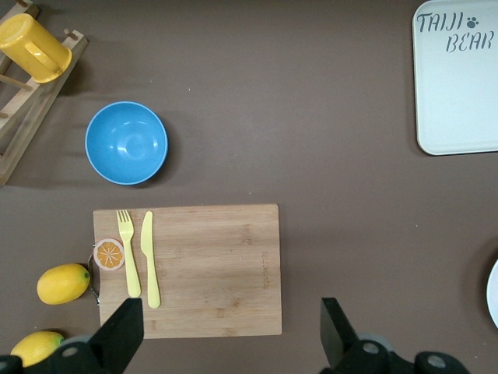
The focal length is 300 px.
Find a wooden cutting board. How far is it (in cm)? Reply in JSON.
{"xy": [216, 253], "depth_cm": 53.5}
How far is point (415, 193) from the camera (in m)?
0.542
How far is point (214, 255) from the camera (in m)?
0.535
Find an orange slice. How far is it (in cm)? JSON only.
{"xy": [107, 251], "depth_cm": 53.2}
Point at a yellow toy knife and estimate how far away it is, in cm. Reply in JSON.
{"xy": [145, 239], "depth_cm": 53.2}
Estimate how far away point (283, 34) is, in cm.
53.0
